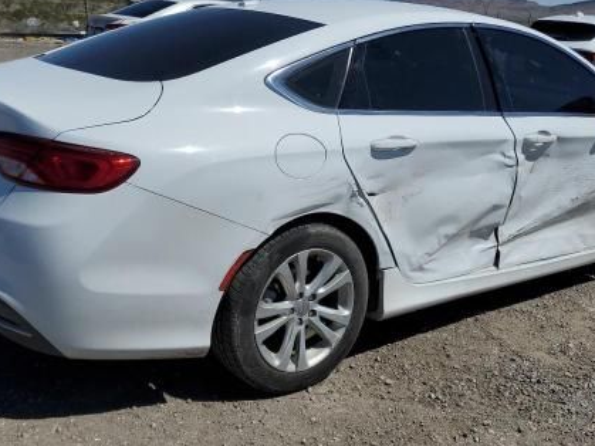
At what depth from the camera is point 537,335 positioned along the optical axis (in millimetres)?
4220

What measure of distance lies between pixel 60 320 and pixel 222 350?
65cm

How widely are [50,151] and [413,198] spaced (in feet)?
5.08

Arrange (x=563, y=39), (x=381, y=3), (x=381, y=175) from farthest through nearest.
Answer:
(x=563, y=39) > (x=381, y=3) > (x=381, y=175)

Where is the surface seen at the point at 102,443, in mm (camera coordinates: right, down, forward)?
(-714, 811, 3025)

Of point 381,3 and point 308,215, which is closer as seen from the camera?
point 308,215

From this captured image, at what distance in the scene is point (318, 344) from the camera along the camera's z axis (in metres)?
3.47

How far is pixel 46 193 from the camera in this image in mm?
2802

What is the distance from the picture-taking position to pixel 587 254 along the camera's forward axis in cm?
460

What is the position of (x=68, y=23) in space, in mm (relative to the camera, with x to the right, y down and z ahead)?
(-11031, -9634, 39078)

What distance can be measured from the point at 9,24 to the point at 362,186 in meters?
39.0

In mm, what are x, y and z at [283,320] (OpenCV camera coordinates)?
(-56, 390, 3274)

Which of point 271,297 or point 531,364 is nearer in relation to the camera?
point 271,297

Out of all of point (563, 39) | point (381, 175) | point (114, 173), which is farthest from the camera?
point (563, 39)

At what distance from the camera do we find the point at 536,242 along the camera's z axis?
167 inches

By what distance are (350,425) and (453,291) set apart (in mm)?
931

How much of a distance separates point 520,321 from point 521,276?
0.32 meters

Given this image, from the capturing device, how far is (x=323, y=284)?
3347 mm

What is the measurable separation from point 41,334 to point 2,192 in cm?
52

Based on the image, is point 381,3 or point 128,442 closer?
point 128,442

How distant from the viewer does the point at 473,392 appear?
11.8 feet

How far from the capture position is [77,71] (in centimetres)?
343

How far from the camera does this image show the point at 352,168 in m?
3.29
